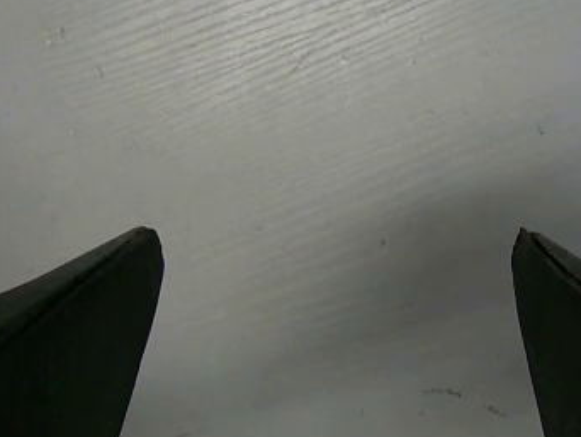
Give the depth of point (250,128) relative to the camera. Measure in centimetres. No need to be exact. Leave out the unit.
27

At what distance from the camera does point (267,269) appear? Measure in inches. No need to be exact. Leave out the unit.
11

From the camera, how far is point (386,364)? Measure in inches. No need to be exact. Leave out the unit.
11

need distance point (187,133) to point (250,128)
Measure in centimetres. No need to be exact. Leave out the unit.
3

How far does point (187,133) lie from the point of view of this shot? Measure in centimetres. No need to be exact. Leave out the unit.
27

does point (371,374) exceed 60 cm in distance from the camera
No

